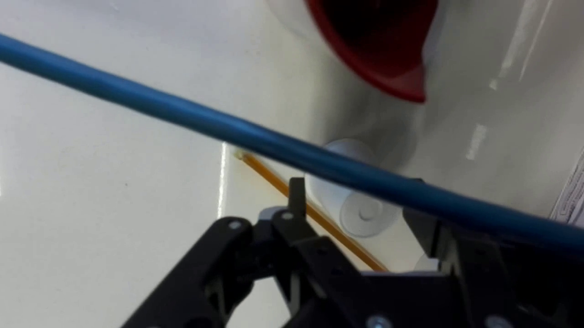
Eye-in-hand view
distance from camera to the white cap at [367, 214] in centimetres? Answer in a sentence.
Looking through the camera, the white cap at [367, 214] is about 18.7 cm away.
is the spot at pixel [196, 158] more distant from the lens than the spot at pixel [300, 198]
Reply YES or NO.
YES
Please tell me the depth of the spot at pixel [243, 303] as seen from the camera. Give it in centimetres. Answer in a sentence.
The camera is separated from the spot at pixel [243, 303] by 25.4 cm.
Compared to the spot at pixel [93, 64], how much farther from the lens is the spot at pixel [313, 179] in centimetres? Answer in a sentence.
The front-to-back separation from the spot at pixel [93, 64] back to the spot at pixel [313, 179] is 4.3 cm.
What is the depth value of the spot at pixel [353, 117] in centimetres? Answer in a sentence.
The z-distance from the camera to the spot at pixel [353, 117] is 21.1 cm.
